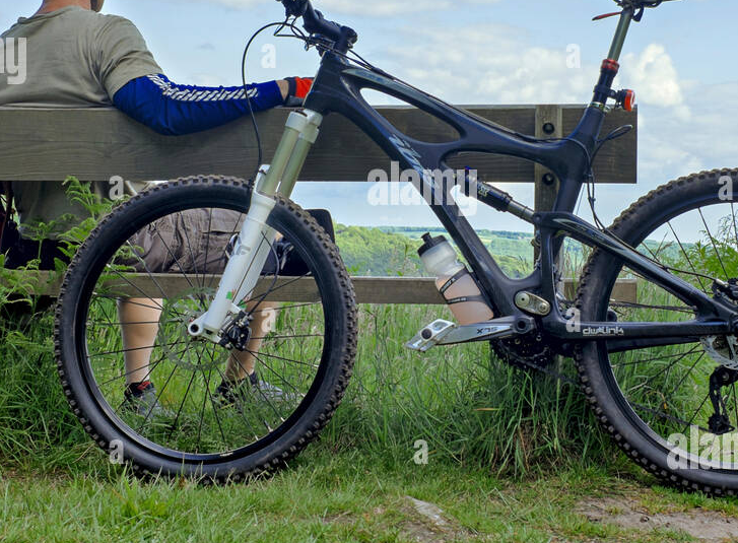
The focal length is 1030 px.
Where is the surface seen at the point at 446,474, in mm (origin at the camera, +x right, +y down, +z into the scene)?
(289, 756, 3846)

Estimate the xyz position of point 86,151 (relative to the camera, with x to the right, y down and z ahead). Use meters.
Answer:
(-1.15, -0.49, 4.25)

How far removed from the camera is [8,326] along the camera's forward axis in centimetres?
440

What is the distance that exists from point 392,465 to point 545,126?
4.76 feet

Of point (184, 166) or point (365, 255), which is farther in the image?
point (365, 255)

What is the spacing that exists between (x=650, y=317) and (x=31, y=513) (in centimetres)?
239

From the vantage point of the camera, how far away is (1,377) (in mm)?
4300

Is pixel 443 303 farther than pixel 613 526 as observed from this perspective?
Yes

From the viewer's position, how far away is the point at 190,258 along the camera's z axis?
169 inches

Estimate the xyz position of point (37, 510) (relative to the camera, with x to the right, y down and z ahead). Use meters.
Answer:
(-1.09, 0.78, 3.46)

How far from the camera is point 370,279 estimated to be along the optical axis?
4.03 metres

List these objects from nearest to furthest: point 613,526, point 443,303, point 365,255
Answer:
point 613,526
point 443,303
point 365,255

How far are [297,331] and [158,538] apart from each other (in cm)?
166

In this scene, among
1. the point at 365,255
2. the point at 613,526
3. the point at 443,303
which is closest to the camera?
the point at 613,526

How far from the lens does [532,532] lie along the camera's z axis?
10.7 feet

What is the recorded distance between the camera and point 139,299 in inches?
166

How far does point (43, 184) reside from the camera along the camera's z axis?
4483mm

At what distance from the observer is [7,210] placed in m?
4.58

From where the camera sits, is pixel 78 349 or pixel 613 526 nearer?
pixel 613 526

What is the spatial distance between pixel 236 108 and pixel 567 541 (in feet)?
6.82

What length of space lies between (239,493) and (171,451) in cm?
45

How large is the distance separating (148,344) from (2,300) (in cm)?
60

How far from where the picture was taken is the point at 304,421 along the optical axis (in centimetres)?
377
